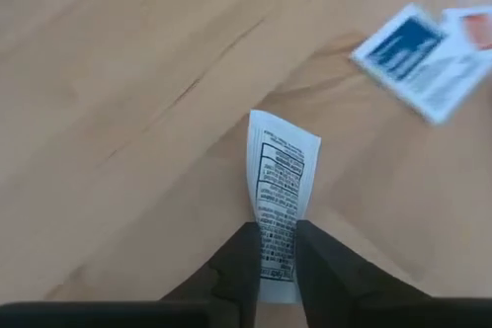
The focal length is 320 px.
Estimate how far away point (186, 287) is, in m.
0.062
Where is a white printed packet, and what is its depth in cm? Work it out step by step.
Location: (412, 57)
Endpoints: (382, 27), (466, 95)
Apparent size = sqrt((466 - 382)^2 + (95 - 27)^2) = 108 px
Physical size ≈ 5.0 cm
Distance from the camera = focal length * physical size / apparent size = 320 * 5.0 / 108 = 14.8 cm
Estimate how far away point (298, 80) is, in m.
0.141
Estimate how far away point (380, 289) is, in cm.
6.2
